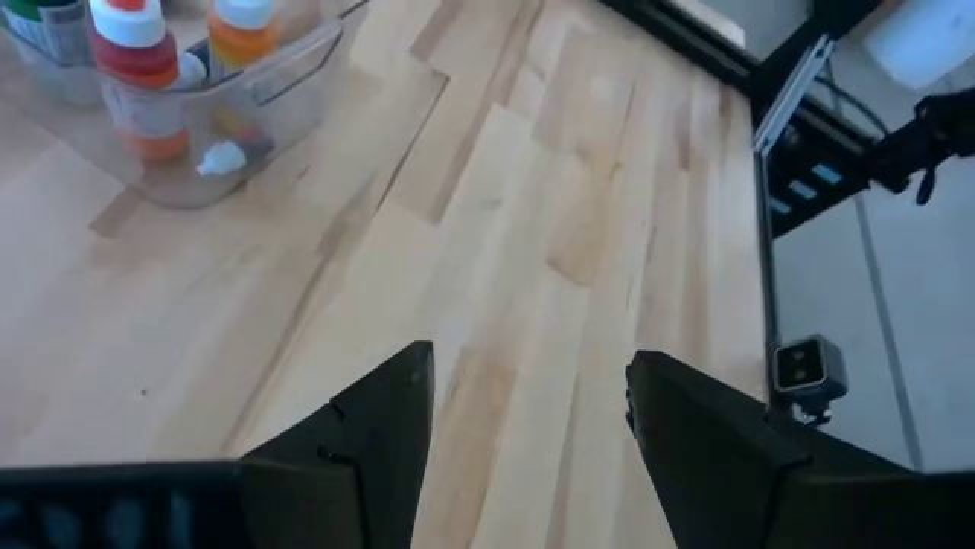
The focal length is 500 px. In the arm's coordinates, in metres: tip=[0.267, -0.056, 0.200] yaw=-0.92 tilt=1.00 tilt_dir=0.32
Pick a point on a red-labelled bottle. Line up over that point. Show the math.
Red-labelled bottle: at (133, 43)
Where the gripper would land: (344, 498)
Error right in the image ≈ -0.149 m
Error up in the image ≈ 0.177 m
Image right, in the arm's axes = (cos(yaw), sin(yaw)) = (cos(-0.92), sin(-0.92)) = (0.606, -0.796)
Image up, in the arm's axes = (-sin(yaw), cos(yaw)) = (0.796, 0.606)
Move = error right × image right + error up × image up = -0.149 × (0.606, -0.796) + 0.177 × (0.796, 0.606) = (0.051, 0.226) m
Target = tip + move = (0.267, -0.056) + (0.051, 0.226) = (0.318, 0.170) m
Distance to move = √(0.051² + 0.226²) = 0.232 m
Lined up before moving (within 0.02 m)? 0.232 ≥ 0.02, so no
